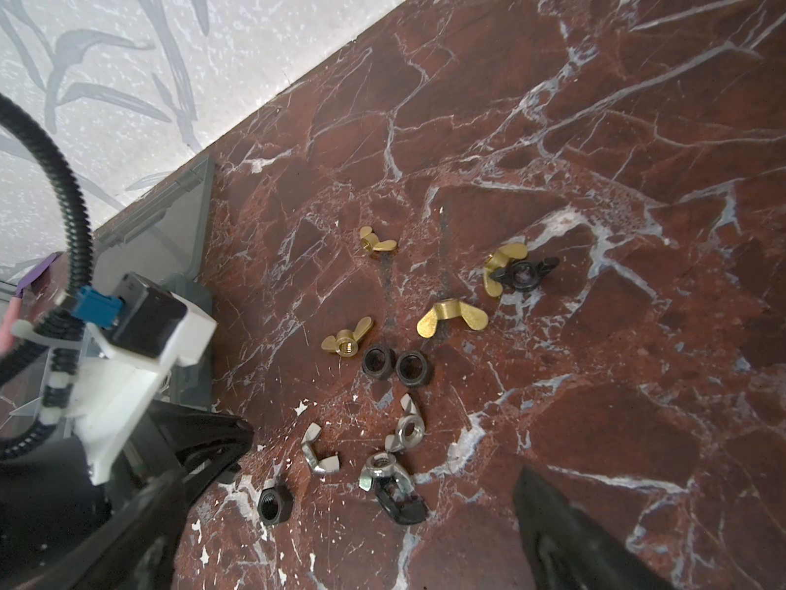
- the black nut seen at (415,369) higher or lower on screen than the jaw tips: higher
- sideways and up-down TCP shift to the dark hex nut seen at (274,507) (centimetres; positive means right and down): (-5, 17)
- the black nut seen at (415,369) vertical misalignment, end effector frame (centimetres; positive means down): 7
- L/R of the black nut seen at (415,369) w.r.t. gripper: right
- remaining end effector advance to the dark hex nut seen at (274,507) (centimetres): 10
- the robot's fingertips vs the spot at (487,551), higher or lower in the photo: higher
